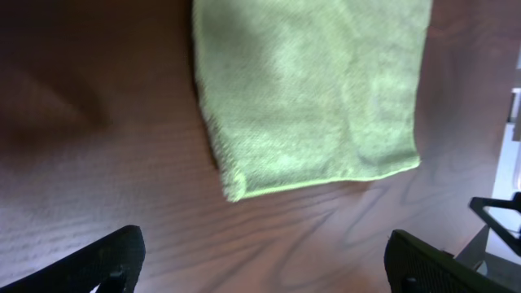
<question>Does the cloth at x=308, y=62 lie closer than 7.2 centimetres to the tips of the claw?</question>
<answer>No</answer>
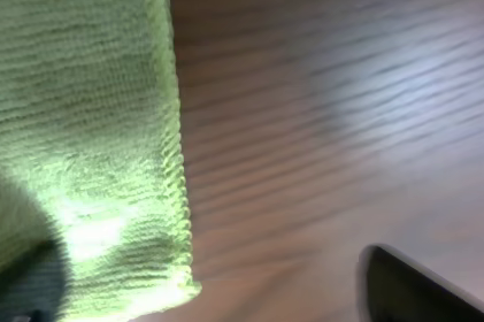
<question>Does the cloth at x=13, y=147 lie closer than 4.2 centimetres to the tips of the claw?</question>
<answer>No</answer>
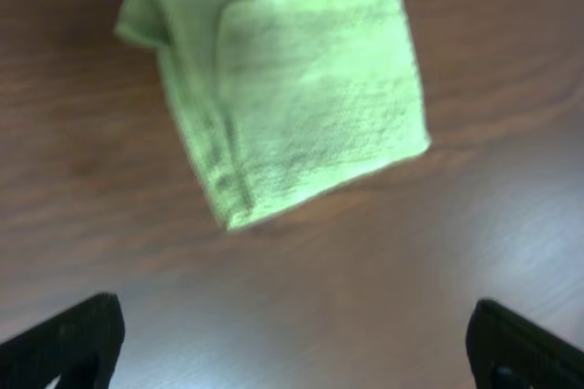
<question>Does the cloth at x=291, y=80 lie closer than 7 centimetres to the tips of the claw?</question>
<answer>No</answer>
